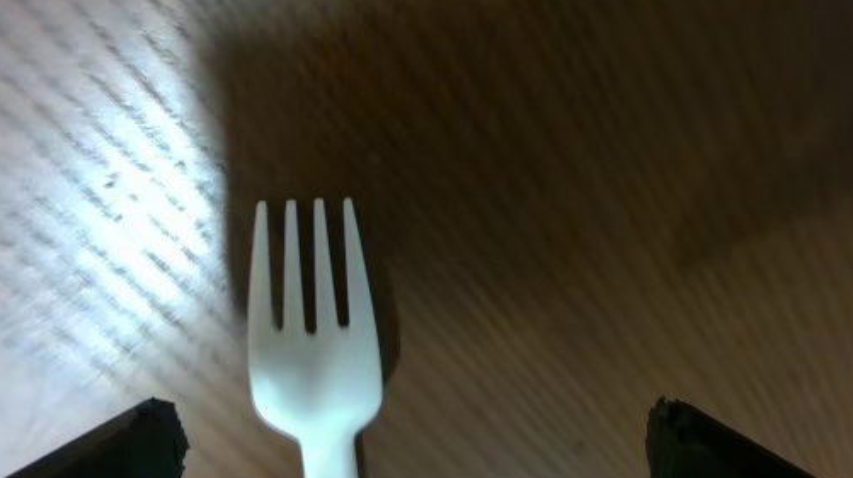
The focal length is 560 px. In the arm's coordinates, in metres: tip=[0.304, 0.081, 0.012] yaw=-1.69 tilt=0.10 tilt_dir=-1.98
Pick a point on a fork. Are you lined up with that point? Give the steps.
Fork: at (315, 371)
Going straight down, the gripper lands at: (393, 334)
Error right in the image ≈ -0.017 m
Error up in the image ≈ -0.002 m
Image right, in the arm's axes = (cos(yaw), sin(yaw)) = (cos(-1.69), sin(-1.69)) = (-0.119, -0.993)
Image up, in the arm's axes = (-sin(yaw), cos(yaw)) = (0.993, -0.119)
Move = error right × image right + error up × image up = -0.017 × (-0.119, -0.993) + (-0.002) × (0.993, -0.119) = (0.000, 0.017) m
Goal = tip + move = (0.304, 0.081) + (0.000, 0.017) = (0.304, 0.098) m
Length of the move = √(0.000² + 0.017²) = 0.017 m
Lined up (within 0.02 m)? 0.017 < 0.02, so yes
